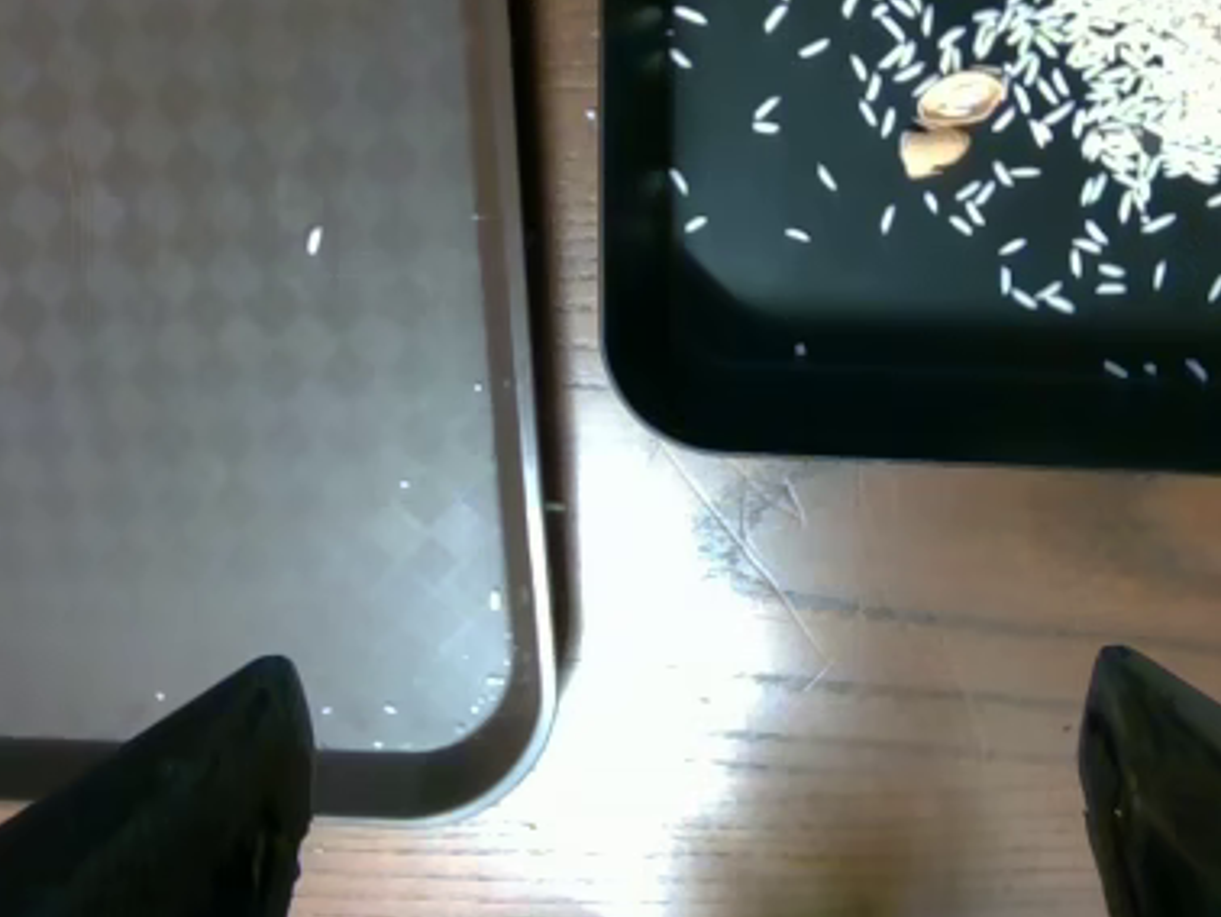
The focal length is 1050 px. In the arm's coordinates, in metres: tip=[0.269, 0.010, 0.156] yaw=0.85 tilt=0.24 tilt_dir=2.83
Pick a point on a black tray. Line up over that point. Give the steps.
Black tray: pixel (831, 347)
Where the gripper would land: (744, 360)
Gap right in the image ~ 0.021 m
Gap up in the image ~ 0.004 m
Image right, in the arm's axes = (cos(yaw), sin(yaw)) = (cos(0.85), sin(0.85)) = (0.660, 0.751)
Image up, in the arm's axes = (-sin(yaw), cos(yaw)) = (-0.751, 0.660)
Move = gap right * image right + gap up * image up = 0.021 * (0.660, 0.751) + 0.004 * (-0.751, 0.660) = (0.011, 0.018) m
Goal = tip + move = (0.269, 0.010) + (0.011, 0.018) = (0.280, 0.028) m
Length of the move = sqrt(0.011**2 + 0.018**2) = 0.021 m
Lined up already (within 0.02 m)? 0.021 >= 0.02, so no
